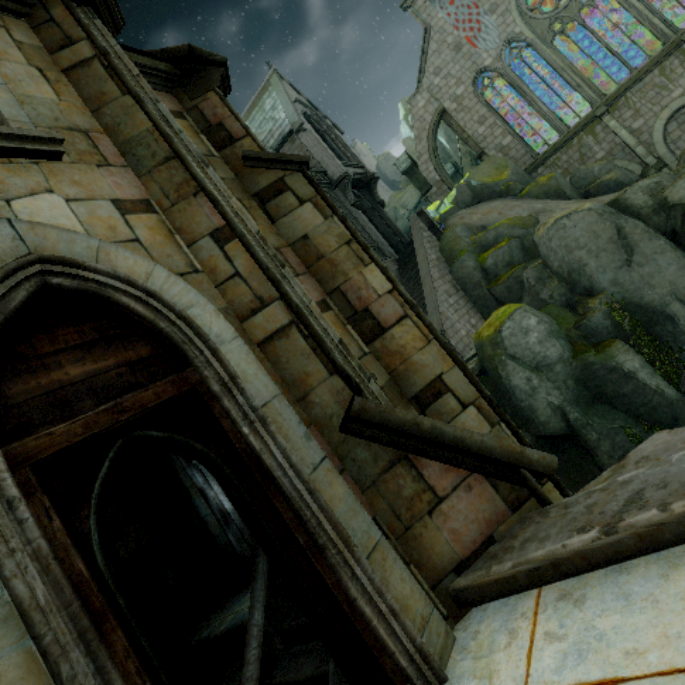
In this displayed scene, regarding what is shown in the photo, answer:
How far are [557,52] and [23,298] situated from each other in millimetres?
33026

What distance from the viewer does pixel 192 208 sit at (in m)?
4.27

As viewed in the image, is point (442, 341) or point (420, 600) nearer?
point (420, 600)

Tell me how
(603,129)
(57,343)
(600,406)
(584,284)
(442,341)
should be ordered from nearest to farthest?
(57,343) < (442,341) < (600,406) < (584,284) < (603,129)

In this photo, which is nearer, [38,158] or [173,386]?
[173,386]

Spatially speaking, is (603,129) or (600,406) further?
(603,129)

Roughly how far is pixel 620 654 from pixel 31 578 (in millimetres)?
3033

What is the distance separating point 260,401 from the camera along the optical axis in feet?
12.1

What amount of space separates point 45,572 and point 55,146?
328cm

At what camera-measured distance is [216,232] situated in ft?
13.9

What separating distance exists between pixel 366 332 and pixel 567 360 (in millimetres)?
10781

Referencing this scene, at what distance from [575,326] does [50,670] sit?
16.3 meters

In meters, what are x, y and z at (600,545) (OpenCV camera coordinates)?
(1.68, 1.31, 3.23)

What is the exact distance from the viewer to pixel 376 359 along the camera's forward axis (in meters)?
6.18

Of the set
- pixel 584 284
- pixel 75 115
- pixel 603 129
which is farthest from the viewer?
pixel 603 129

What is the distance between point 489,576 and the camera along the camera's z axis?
3.72 metres

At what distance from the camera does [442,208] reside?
28670 mm

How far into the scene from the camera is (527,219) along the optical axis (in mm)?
22393

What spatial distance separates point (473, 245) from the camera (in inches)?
910

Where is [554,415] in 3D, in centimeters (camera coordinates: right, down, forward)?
(643, 215, 1454)

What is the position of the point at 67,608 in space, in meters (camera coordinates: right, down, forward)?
(-1.30, 1.24, 2.18)

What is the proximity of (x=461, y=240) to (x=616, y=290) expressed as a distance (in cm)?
913

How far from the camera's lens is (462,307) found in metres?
21.3
